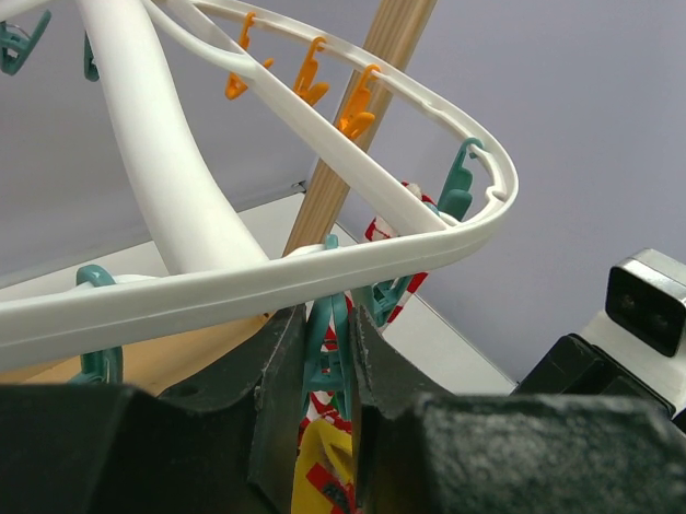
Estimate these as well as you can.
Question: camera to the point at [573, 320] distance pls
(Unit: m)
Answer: 0.759 metres

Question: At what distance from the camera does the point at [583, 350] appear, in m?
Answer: 0.231 metres

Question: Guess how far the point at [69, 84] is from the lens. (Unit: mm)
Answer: 484 millimetres

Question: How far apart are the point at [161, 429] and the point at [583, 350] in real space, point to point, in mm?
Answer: 249 millimetres

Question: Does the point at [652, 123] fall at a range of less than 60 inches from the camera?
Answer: yes

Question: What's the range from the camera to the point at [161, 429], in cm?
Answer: 3.2 centimetres

